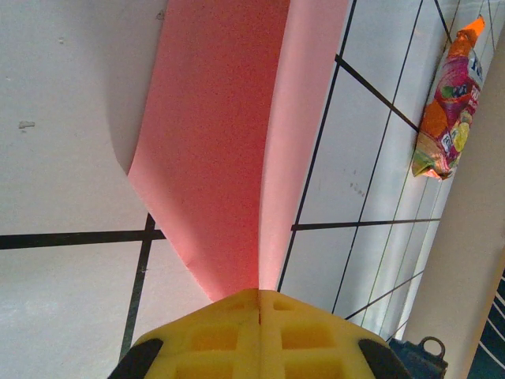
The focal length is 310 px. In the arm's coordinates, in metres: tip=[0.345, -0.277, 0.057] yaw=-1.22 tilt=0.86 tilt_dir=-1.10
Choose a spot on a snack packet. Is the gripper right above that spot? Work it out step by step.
Snack packet: at (453, 100)
Spot straight below the gripper: (167, 251)
Offset right in the picture ≈ 0.310 m
Offset up in the picture ≈ 0.038 m
Picture right, in the arm's axes = (cos(yaw), sin(yaw)) = (cos(-1.22), sin(-1.22)) = (0.344, -0.939)
Picture up, in the arm's axes = (-sin(yaw), cos(yaw)) = (0.939, 0.344)
Move = offset right × picture right + offset up × picture up = 0.310 × (0.344, -0.939) + 0.038 × (0.939, 0.344) = (0.142, -0.278) m
Goal = tip + move = (0.345, -0.277) + (0.142, -0.278) = (0.487, -0.555) m
Length of the move = √(0.142² + (-0.278)²) = 0.312 m
Lined up (within 0.02 m)? 0.312 ≥ 0.02, so no
